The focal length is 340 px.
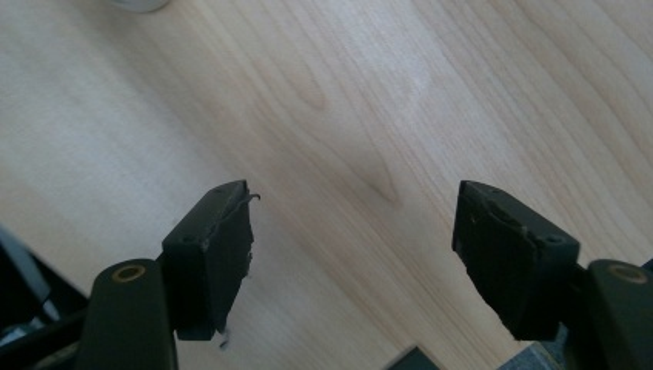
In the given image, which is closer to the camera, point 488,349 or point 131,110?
point 131,110

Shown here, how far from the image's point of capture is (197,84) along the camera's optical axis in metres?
0.120

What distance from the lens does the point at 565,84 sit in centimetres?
13.0

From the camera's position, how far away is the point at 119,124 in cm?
12.1

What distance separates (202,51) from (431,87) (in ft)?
0.278

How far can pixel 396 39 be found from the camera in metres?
0.121

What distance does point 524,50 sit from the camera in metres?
0.126

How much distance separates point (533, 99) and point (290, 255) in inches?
4.53

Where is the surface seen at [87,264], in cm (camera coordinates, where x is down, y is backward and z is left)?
(3.2, -13.3, 9.6)

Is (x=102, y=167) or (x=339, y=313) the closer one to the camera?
(x=102, y=167)

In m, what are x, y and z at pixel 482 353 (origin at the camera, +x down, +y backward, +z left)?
(0.080, -0.158, -0.075)

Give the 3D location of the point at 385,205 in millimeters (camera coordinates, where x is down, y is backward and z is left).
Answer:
(9, -137, -24)

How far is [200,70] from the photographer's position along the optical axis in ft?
0.391

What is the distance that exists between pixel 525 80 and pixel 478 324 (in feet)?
0.354

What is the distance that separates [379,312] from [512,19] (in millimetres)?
128

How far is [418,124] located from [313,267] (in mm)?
72

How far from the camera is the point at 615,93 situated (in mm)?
132

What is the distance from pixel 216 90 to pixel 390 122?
0.216 feet

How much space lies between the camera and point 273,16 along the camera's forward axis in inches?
4.59

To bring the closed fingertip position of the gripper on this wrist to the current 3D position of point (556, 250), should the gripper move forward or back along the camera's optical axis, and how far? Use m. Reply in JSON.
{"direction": "back", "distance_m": 0.048}

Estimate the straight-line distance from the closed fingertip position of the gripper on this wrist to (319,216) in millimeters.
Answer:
27

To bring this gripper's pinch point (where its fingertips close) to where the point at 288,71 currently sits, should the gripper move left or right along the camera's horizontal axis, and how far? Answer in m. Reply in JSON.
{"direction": "left", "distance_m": 0.022}

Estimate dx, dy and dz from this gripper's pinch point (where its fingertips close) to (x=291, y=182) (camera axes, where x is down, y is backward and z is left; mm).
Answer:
(-7, -19, 22)

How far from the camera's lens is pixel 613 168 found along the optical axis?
140 millimetres

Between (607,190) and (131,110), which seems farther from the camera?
(607,190)
